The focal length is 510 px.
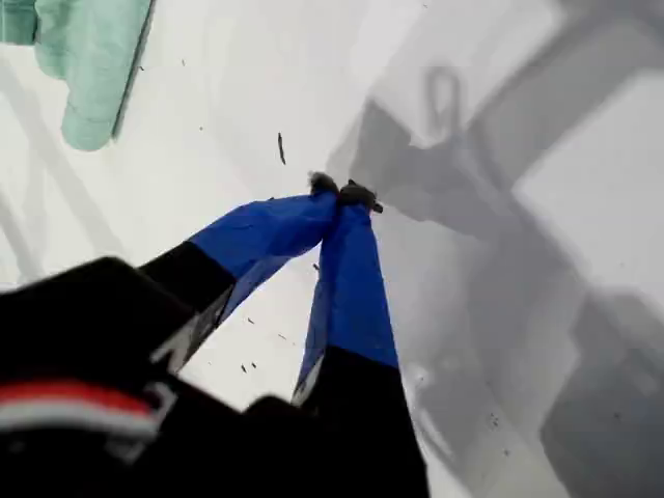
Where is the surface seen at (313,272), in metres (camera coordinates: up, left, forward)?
(-0.009, 0.006, 0.188)

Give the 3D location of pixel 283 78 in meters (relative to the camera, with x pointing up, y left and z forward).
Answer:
(0.058, 0.015, 0.174)

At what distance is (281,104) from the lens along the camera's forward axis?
0.178 meters

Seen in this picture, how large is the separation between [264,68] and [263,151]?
0.096ft

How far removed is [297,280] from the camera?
19.6cm

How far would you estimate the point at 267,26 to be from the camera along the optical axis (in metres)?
0.174

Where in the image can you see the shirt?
(94, 62)

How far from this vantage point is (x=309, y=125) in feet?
0.562

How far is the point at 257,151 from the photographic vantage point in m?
0.194

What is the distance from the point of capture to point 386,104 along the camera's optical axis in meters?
0.148

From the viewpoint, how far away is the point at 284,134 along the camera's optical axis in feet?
0.594

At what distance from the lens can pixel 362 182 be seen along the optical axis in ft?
0.529
